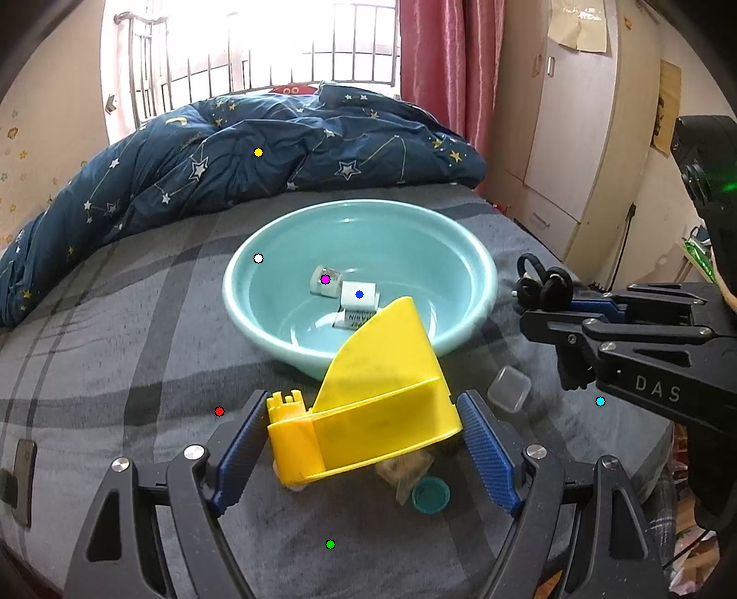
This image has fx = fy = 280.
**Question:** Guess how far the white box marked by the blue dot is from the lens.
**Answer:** 32.5 cm.

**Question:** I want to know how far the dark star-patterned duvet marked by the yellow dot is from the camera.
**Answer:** 52.7 cm.

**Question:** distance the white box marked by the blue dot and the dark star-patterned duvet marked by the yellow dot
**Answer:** 46.3 cm.

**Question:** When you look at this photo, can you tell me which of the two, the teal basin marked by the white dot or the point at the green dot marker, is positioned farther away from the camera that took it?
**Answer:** The teal basin marked by the white dot.

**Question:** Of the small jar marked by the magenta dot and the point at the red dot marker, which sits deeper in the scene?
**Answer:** The small jar marked by the magenta dot.

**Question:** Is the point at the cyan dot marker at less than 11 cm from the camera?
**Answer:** No.

